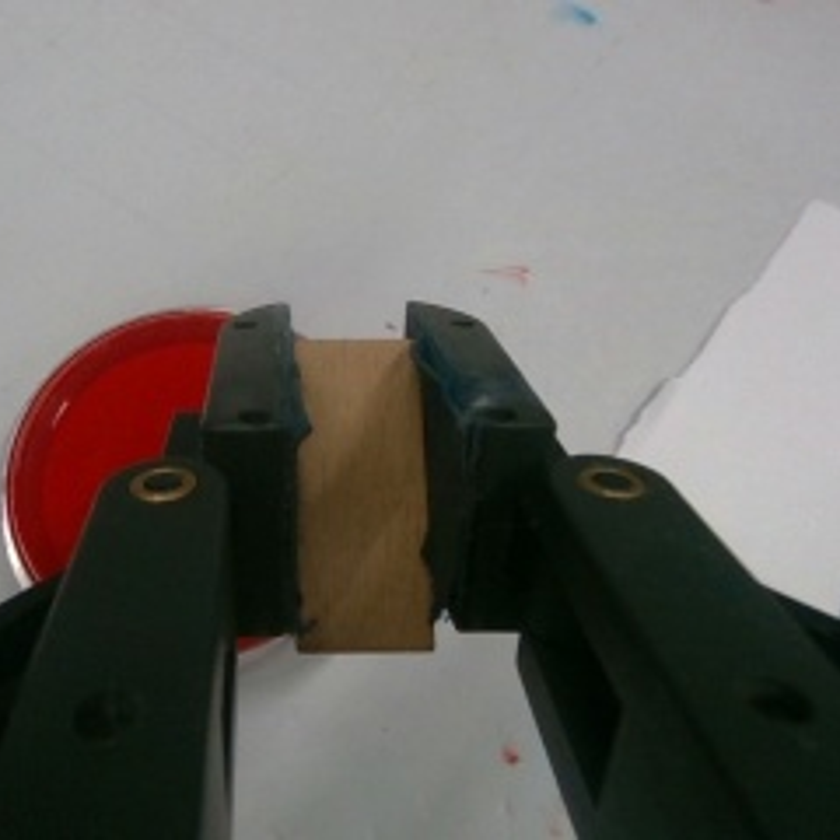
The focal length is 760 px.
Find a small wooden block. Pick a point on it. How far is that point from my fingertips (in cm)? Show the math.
Where the fingertips would meet: pixel (342, 387), depth: about 10.8 cm
Small wooden block: pixel (362, 463), depth: about 9.7 cm
Forward = object depth - fingertip depth = 9.7 - 10.8 = -1.1 cm
Right of the fingertips: about 0.2 cm
Down from the fingertips: about 1.0 cm
Straight-line distance = sqrt(forward^2 + right^2 + down^2) = sqrt((-1.1)^2 + 0.2^2 + 1.0^2) = 1.5 cm
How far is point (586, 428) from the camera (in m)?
0.18
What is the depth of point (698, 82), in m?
0.22
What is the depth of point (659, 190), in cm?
20.5
